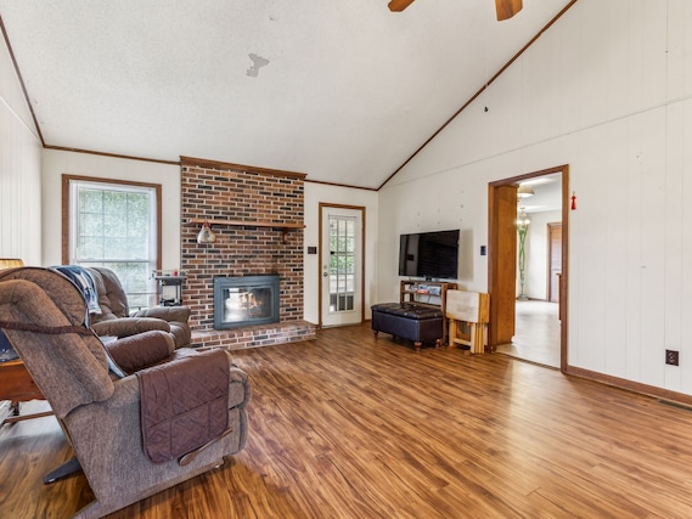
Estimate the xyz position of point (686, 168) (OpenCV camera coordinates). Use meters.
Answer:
(2.76, -0.74, 2.84)

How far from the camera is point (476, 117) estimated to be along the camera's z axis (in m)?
4.54

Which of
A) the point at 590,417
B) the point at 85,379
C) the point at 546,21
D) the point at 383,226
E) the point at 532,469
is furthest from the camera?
the point at 383,226

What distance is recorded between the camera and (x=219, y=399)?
1704 millimetres

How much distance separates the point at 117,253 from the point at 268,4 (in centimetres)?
329

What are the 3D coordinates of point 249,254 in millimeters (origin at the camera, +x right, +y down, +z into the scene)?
(-1435, -71, 4947)

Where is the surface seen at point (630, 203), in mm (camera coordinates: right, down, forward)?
(2584, -509, 3162)

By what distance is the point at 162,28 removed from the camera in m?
2.84

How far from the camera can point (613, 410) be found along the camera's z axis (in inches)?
106

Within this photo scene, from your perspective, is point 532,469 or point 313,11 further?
point 313,11

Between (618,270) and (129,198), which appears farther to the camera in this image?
(129,198)

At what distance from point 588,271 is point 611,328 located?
0.57m

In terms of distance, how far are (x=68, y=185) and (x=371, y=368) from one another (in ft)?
13.4

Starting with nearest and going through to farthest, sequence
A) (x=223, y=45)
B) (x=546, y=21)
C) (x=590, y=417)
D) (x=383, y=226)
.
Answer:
(x=590, y=417) < (x=223, y=45) < (x=546, y=21) < (x=383, y=226)

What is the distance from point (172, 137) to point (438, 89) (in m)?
3.37

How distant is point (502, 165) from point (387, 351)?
2.71 metres

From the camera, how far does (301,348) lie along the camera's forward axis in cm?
445

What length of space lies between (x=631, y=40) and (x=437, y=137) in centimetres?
232

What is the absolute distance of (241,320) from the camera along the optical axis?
15.6 feet

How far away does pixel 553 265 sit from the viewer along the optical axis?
9.06 m

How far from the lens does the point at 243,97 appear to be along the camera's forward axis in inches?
147

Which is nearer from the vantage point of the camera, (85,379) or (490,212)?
(85,379)

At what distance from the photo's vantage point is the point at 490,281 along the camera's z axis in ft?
14.3
